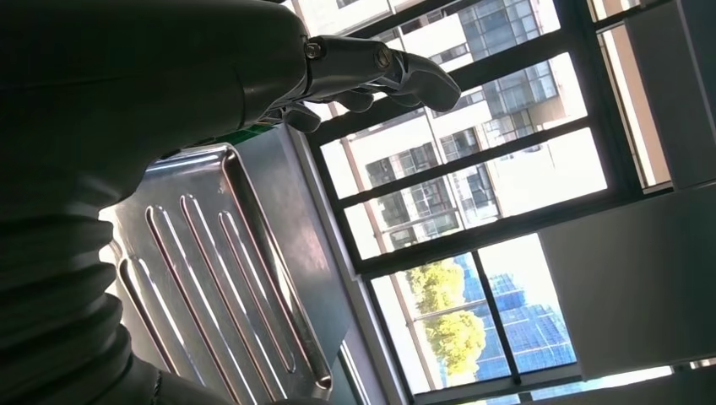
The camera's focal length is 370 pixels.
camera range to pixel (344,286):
326cm
